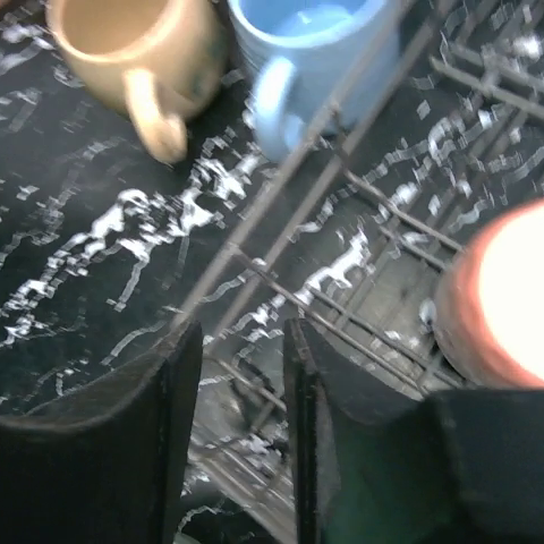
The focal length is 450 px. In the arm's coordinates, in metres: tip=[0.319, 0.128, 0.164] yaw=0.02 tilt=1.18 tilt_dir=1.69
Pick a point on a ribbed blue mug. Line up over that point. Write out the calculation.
Ribbed blue mug: at (300, 45)
Spot straight below the gripper: (300, 364)
Error right in the picture ~ 0.018 m
Error up in the picture ~ 0.157 m
Picture right, in the arm's axes = (cos(yaw), sin(yaw)) = (cos(0.02), sin(0.02)) = (1.000, 0.020)
Picture up, in the arm's axes = (-sin(yaw), cos(yaw)) = (-0.020, 1.000)
Move = error right * picture right + error up * picture up = 0.018 * (1.000, 0.020) + 0.157 * (-0.020, 1.000) = (0.015, 0.157) m
Goal = tip + move = (0.319, 0.128) + (0.015, 0.157) = (0.334, 0.285) m
Distance to move = sqrt(0.015**2 + 0.157**2) = 0.158 m
Already lined up (within 0.02 m)? 0.158 >= 0.02, so no
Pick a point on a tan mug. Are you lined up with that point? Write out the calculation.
Tan mug: at (149, 57)
Spot straight below the gripper: (300, 364)
Error right in the picture ~ -0.071 m
Error up in the picture ~ 0.169 m
Picture right, in the arm's axes = (cos(yaw), sin(yaw)) = (cos(0.02), sin(0.02)) = (1.000, 0.020)
Picture up, in the arm's axes = (-sin(yaw), cos(yaw)) = (-0.020, 1.000)
Move = error right * picture right + error up * picture up = -0.071 * (1.000, 0.020) + 0.169 * (-0.020, 1.000) = (-0.074, 0.168) m
Goal = tip + move = (0.319, 0.128) + (-0.074, 0.168) = (0.245, 0.296) m
Distance to move = sqrt((-0.074)**2 + 0.168**2) = 0.184 m
Lined up (within 0.02 m)? 0.184 >= 0.02, so no
